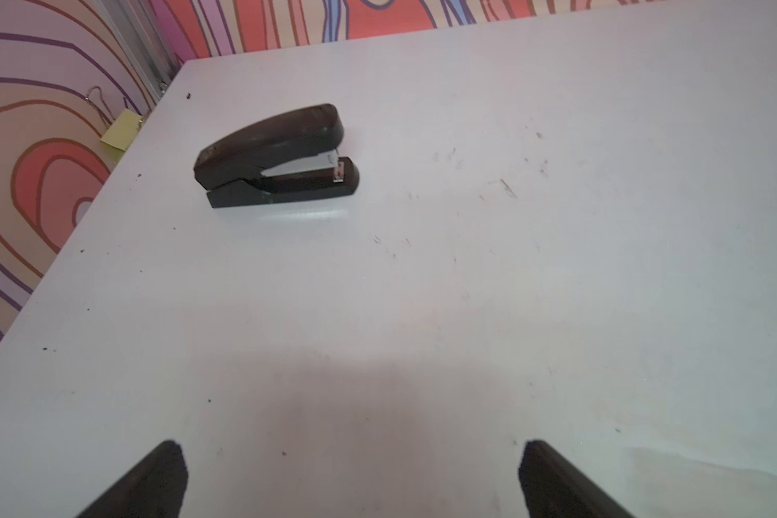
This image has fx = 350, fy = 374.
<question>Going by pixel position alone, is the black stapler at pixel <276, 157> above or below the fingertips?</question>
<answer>In the photo, the black stapler at pixel <276, 157> is above the fingertips.</answer>
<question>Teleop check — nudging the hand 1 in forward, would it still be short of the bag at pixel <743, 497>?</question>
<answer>No.</answer>
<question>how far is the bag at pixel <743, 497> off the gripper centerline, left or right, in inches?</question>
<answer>5 in right to line up with the bag at pixel <743, 497>.</answer>
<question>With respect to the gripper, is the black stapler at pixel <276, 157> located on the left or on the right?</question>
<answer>Left!</answer>
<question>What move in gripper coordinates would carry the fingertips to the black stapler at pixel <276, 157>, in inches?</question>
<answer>In the end effector's own frame, reaching the black stapler at pixel <276, 157> takes a move of 2 in left, 2 in up and 6 in forward.</answer>
